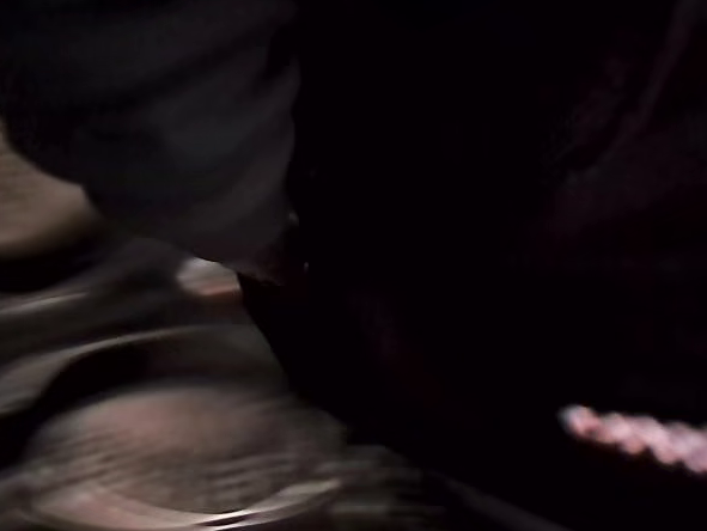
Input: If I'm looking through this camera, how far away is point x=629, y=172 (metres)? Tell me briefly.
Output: The depth is 0.116 m.
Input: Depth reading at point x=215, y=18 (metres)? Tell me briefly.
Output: Roughly 0.071 m.
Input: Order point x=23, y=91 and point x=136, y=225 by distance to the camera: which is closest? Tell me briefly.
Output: Point x=23, y=91.
